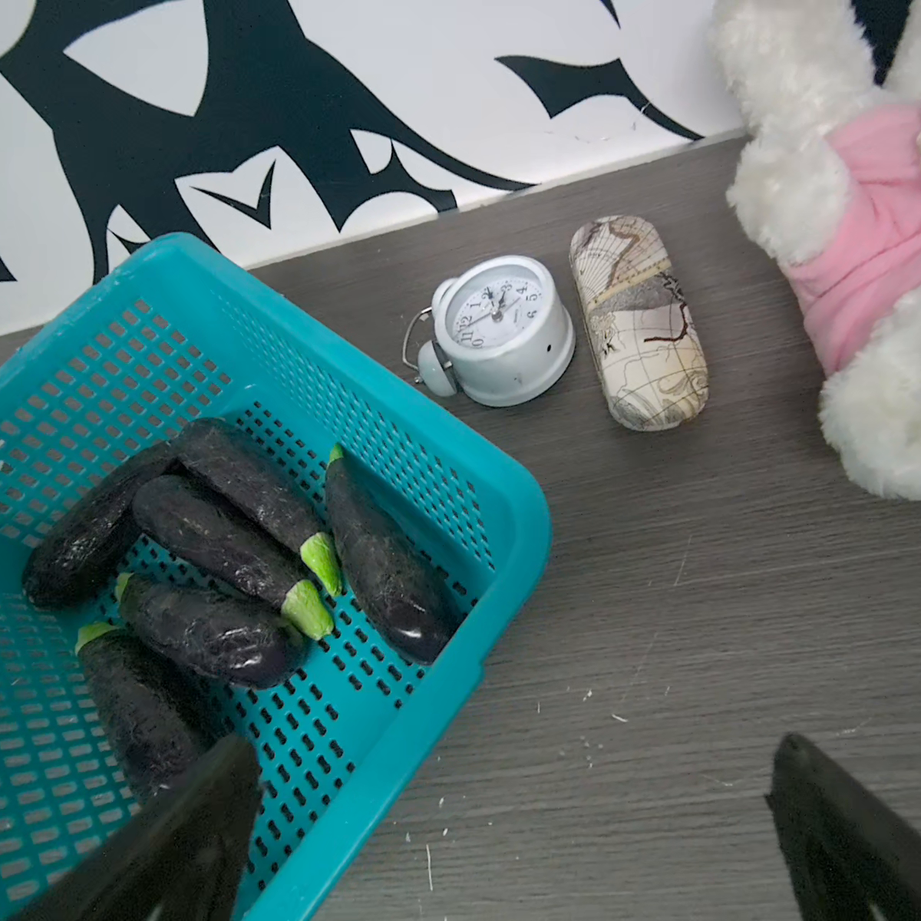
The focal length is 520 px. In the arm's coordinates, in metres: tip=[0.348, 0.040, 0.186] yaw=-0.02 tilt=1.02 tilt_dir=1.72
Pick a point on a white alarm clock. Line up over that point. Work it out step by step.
White alarm clock: at (505, 328)
Going straight down, the gripper lands at: (627, 781)
Error right in the picture ~ -0.052 m
Error up in the picture ~ 0.230 m
Picture right, in the arm's axes = (cos(yaw), sin(yaw)) = (cos(-0.02), sin(-0.02)) = (1.000, -0.020)
Picture up, in the arm's axes = (-sin(yaw), cos(yaw)) = (0.020, 1.000)
Move = error right * picture right + error up * picture up = -0.052 * (1.000, -0.020) + 0.230 * (0.020, 1.000) = (-0.047, 0.231) m
Target = tip + move = (0.348, 0.040) + (-0.047, 0.231) = (0.301, 0.271) m
Length of the move = sqrt((-0.047)**2 + 0.231**2) = 0.236 m
Lined up to begin with (within 0.02 m)? 0.236 >= 0.02, so no
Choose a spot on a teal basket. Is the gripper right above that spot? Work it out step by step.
Teal basket: at (513, 510)
Going straight down, the gripper lands at: (627, 781)
Error right in the picture ~ -0.026 m
Error up in the picture ~ 0.084 m
Picture right, in the arm's axes = (cos(yaw), sin(yaw)) = (cos(-0.02), sin(-0.02)) = (1.000, -0.020)
Picture up, in the arm's axes = (-sin(yaw), cos(yaw)) = (0.020, 1.000)
Move = error right * picture right + error up * picture up = -0.026 * (1.000, -0.020) + 0.084 * (0.020, 1.000) = (-0.024, 0.085) m
Target = tip + move = (0.348, 0.040) + (-0.024, 0.085) = (0.324, 0.125) m
Length of the move = sqrt((-0.024)**2 + 0.085**2) = 0.088 m
Lined up (within 0.02 m)? 0.088 >= 0.02, so no
